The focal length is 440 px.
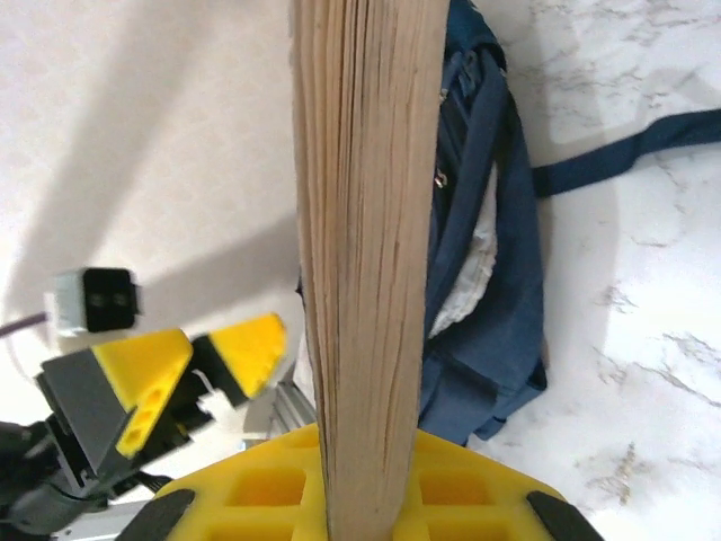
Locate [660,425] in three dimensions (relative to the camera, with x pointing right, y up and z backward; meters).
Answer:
(0.163, -0.082, -0.237)

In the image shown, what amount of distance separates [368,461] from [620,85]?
323 millimetres

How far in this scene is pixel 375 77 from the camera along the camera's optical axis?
5.1cm

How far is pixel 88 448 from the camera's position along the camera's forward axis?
0.654ft

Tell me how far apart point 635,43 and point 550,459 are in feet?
0.913

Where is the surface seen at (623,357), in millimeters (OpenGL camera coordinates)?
(156, -50, -261)

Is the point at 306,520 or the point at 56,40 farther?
the point at 56,40

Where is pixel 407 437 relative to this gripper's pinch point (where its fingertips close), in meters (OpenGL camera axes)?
(0.006, 0.014, 0.033)

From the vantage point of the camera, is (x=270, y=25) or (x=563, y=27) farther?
(x=270, y=25)

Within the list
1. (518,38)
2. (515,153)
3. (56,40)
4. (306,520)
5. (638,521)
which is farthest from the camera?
(56,40)

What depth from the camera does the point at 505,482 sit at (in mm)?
67

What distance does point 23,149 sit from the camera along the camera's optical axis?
628 millimetres

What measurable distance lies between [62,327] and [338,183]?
28.9 cm

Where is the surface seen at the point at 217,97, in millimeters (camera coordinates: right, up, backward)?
(-235, 292, -729)

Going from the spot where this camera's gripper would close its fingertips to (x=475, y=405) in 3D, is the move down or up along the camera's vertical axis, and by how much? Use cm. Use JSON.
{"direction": "down", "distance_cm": 5.2}

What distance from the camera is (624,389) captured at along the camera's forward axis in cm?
25.8

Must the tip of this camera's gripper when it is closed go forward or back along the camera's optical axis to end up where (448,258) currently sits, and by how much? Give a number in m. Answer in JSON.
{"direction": "forward", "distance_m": 0.194}

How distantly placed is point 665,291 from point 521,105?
0.200 m

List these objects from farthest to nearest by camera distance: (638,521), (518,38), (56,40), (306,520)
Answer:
(56,40) → (518,38) → (638,521) → (306,520)

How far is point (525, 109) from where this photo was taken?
1.202 feet

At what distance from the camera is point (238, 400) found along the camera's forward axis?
1.042 feet

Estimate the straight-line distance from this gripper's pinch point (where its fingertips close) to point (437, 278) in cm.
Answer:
20.4

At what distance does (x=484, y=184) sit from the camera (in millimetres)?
297

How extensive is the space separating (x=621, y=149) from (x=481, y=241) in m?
0.106

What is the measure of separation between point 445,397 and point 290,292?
1.838 ft

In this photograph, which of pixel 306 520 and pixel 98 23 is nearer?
pixel 306 520

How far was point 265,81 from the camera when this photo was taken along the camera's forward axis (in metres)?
0.758
